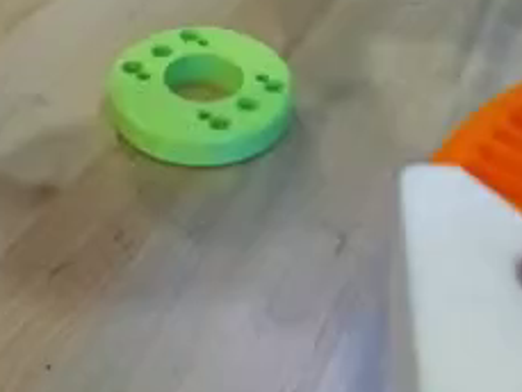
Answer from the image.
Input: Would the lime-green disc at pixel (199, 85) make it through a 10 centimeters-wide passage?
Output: Yes.
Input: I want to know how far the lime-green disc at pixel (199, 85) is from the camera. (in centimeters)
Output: That's 42.1 centimeters.
